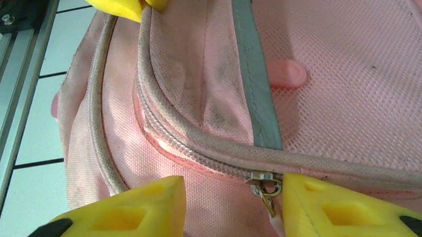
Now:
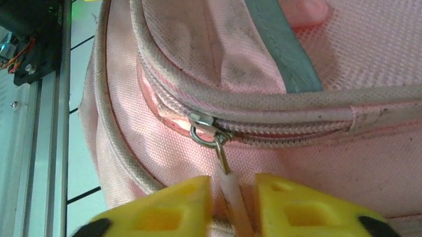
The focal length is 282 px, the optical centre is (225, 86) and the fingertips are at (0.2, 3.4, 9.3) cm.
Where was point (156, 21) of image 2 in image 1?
[159, 58]
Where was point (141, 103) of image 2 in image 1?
[129, 114]
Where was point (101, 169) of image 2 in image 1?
[71, 155]
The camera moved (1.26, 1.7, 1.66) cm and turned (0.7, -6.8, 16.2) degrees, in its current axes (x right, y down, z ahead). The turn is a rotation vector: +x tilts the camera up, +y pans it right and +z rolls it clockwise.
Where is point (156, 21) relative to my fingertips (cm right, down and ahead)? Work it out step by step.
In image 1: (159, 58)
Lens distortion: small
Without the rotation = (159, 58) rotated by (-0.7, 6.8, -16.2) degrees = (189, 76)
Disparity in y = 76 - 21 = 55 px
Pixels from centre = 76 - 86 = -10 px
Depth = (focal length · move down - pixels from centre · move ahead) / disparity = (282 · 1.7 - (-10) · 1.66) / 55 = (479.4 - (-16.6)) / 55 = 496 / 55 = 9.0 cm
Right of the camera = (x - centre x) · depth / focal length = (156 - 225) · 9.0 / 282 = -2.2 cm
Down from the camera = (y - centre y) · depth / focal length = (21 - 86) · 9.0 / 282 = -2.1 cm
Offset = (right, down, depth) - fingertips = (-2.2, -2.1, 9.0) - (0.2, 3.4, 9.3) = (-2.4, -5.5, -0.3) cm
Between the fingers? no
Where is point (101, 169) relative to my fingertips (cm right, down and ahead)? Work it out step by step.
In image 1: (71, 155)
Lens distortion: small
Without the rotation = (71, 155) rotated by (-0.7, 6.8, -16.2) degrees = (135, 189)
Disparity in x = 135 - 101 = 34 px
Pixels from centre = 135 - 225 = -90 px
Depth = (focal length · move right - pixels from centre · move ahead) / disparity = (282 · 1.26 - (-90) · 1.66) / 34 = (355.32 - (-149.4)) / 34 = 504.72 / 34 = 14.8 cm
Right of the camera = (x - centre x) · depth / focal length = (101 - 225) · 14.8 / 282 = -6.5 cm
Down from the camera = (y - centre y) · depth / focal length = (169 - 86) · 14.8 / 282 = 4.4 cm
Offset = (right, down, depth) - fingertips = (-6.5, 4.4, 14.8) - (0.2, 3.4, 9.3) = (-6.7, 1.0, 5.5) cm
Between the fingers? no
